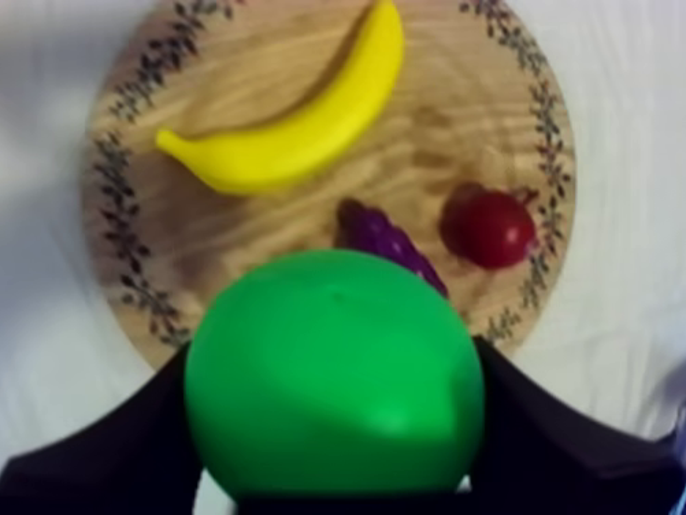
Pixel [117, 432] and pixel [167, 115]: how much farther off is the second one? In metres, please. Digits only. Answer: 0.202
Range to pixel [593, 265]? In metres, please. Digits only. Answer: 0.397
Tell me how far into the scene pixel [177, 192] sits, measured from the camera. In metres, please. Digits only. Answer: 0.301
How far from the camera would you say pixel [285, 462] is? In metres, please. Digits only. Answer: 0.093
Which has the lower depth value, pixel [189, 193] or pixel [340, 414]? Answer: pixel [340, 414]
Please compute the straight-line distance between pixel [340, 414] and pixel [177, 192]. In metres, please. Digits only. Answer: 0.240
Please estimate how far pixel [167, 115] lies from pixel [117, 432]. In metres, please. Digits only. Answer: 0.239
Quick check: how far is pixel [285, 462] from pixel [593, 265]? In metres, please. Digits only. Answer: 0.374
